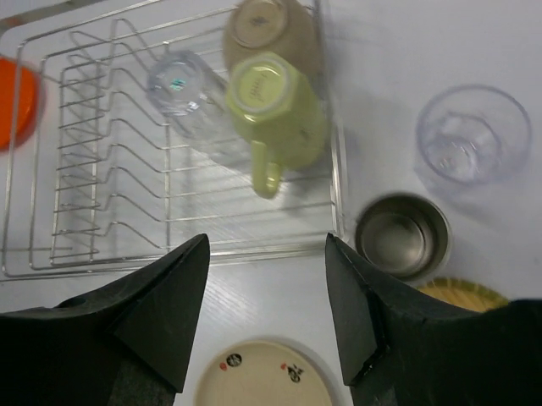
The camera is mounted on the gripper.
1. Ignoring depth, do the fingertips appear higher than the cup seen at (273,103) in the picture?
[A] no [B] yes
[A] no
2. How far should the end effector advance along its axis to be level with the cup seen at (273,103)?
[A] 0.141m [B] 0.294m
[A] 0.141m
